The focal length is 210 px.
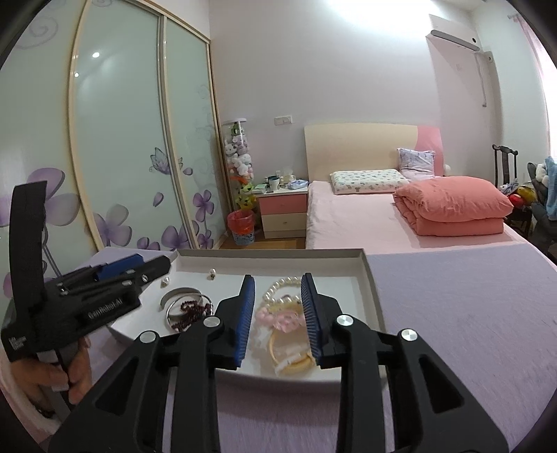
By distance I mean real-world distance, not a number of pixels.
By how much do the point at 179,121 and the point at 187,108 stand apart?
0.193m

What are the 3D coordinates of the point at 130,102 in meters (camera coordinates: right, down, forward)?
(-0.906, -0.757, 0.916)

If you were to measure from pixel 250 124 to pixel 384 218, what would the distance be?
5.283 ft

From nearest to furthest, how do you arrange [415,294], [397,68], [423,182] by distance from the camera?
[415,294] → [423,182] → [397,68]

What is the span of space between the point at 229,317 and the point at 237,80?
2405 millimetres

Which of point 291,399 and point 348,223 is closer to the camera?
point 291,399

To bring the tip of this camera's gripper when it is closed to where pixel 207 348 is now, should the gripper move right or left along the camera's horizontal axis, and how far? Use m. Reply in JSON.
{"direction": "left", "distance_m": 0.027}

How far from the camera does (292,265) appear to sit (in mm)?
330

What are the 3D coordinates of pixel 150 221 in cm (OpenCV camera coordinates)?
(-81.3, -3.0, 119.5)

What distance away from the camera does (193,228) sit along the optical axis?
1.626 m

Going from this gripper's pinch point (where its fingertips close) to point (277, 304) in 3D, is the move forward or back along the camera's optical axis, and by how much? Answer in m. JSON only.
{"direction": "forward", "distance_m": 0.109}

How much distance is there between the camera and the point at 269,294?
0.272 meters

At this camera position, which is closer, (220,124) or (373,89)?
(373,89)

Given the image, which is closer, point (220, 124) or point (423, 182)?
point (423, 182)

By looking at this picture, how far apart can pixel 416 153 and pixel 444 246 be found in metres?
1.308

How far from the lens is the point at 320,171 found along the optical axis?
2036mm

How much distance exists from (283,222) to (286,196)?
0.836 feet

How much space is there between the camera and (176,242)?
145.8cm

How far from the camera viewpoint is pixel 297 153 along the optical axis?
2.084 meters

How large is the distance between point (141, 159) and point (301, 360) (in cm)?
138.8

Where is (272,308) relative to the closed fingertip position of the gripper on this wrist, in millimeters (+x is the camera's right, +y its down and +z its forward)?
(-8, 59, 108)

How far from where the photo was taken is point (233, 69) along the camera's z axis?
71.30 inches

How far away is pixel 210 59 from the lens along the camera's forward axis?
5.747 feet

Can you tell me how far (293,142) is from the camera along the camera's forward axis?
6.718ft

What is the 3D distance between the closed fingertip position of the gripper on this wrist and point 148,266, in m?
0.119

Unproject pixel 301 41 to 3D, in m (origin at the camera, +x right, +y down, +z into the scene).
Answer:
(0.241, -1.885, 1.590)

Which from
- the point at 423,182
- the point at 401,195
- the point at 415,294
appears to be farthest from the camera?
the point at 401,195
